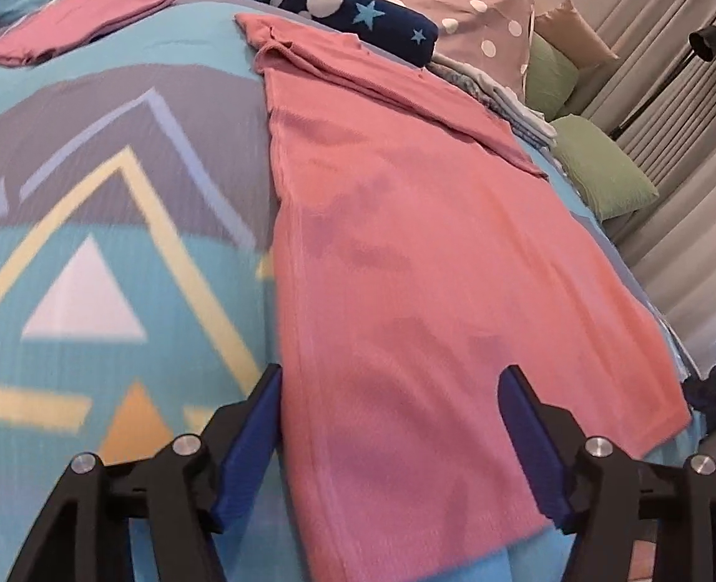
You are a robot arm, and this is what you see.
Which is the more distant of the point at (579, 464) and the bedspread at (69, 188)? Tell me briefly.
=> Probably the bedspread at (69, 188).
Please verify whether the lens is less than 70 cm from the point at (655, 182).
=> No
Report the point-to-point distance between the bedspread at (69, 188) and the point at (676, 403). Tell me briefly.
=> Around 41.6 cm, point to point.
What depth does the camera see the point at (213, 295) at? Tell me briefly.
=> Approximately 13.1 cm.
So how far away from us is the point at (547, 559) in this picture? Tell me briefly.
=> About 11.6 cm from the camera.
Find the depth of the point at (539, 549). Tell me briefly.
=> Approximately 11.9 cm.
Give me the depth of the point at (416, 350). Answer in a sentence.
=> It's about 14.9 cm away.
